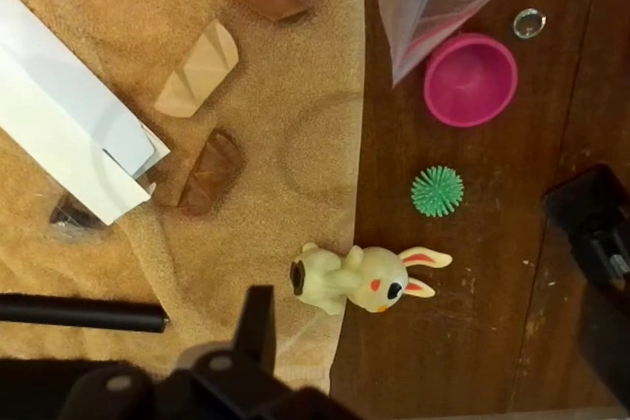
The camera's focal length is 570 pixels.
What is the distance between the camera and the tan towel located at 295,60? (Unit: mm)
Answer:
381 millimeters
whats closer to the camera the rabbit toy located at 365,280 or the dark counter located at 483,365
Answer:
the rabbit toy
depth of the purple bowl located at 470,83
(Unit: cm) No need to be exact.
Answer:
39 centimeters
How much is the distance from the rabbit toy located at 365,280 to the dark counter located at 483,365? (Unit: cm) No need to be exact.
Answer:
22 centimeters
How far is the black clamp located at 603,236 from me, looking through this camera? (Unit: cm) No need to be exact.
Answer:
40 centimeters
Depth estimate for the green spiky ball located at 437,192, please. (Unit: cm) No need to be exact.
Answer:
42 centimeters
